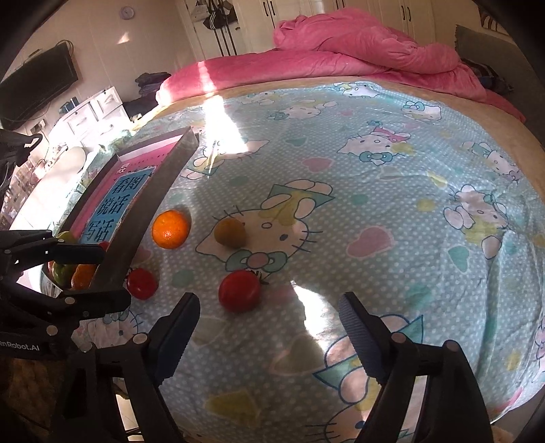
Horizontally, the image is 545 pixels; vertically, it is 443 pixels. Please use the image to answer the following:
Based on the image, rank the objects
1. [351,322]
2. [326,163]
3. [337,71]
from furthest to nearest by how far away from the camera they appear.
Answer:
1. [337,71]
2. [326,163]
3. [351,322]

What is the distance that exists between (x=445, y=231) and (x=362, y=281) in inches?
3.64

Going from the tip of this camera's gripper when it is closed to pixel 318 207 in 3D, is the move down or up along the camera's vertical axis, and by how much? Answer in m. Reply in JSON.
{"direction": "up", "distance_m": 0.065}

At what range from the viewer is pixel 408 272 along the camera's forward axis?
122 millimetres

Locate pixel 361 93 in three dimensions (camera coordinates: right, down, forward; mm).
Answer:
(206, -328, 355)

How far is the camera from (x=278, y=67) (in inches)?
21.26

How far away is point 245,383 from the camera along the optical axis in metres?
0.107

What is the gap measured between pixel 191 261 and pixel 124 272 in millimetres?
91

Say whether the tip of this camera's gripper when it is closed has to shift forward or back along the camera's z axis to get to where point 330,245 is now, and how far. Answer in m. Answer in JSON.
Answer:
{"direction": "forward", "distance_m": 0.027}

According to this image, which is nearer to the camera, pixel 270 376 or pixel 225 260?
pixel 270 376

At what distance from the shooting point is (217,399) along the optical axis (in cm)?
10.3

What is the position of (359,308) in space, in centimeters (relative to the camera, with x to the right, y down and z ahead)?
(4.2, 3.3, 8.8)

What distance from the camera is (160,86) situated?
69.3 cm

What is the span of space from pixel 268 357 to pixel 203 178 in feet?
0.720

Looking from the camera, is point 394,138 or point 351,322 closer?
point 351,322

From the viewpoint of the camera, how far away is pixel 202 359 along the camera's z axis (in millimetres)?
123

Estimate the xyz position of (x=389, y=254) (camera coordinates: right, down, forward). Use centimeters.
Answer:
(8.7, 1.1, 13.5)

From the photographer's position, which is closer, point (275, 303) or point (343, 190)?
point (275, 303)

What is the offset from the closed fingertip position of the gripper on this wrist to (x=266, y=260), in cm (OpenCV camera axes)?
(-0.4, -1.9, 3.7)

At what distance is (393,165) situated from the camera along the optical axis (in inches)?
7.75

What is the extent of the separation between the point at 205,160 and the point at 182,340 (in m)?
0.261

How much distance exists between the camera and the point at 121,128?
1153mm

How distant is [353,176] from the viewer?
200mm

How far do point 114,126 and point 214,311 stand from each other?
173.6 centimetres

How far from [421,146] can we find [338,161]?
13.3 centimetres

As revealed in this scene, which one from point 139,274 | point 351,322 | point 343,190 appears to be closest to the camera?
point 351,322

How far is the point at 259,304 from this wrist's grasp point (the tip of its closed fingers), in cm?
1.9
